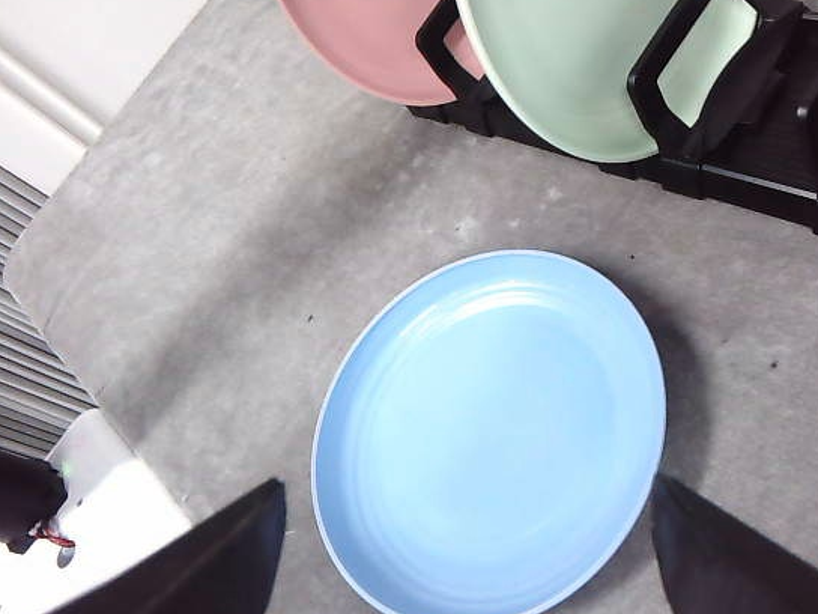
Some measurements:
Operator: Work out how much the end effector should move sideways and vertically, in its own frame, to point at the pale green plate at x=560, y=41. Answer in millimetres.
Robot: right 46 millimetres, up 86 millimetres
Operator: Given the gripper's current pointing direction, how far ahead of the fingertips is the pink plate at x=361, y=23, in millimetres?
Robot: 383 millimetres
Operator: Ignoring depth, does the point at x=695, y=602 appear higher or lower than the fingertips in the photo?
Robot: lower
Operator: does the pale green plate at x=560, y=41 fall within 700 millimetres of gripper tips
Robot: yes
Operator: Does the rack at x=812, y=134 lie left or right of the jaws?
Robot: right
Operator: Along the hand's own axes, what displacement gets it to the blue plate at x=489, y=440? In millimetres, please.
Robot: right 12 millimetres, down 108 millimetres, forward 208 millimetres
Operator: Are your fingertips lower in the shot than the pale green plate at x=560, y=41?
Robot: yes
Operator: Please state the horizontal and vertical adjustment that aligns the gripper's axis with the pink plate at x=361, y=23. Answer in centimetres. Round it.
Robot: left 7 centimetres, up 10 centimetres
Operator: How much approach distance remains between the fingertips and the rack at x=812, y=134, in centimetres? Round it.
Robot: 19 centimetres
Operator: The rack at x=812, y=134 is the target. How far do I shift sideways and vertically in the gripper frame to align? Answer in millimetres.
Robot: right 142 millimetres, up 48 millimetres
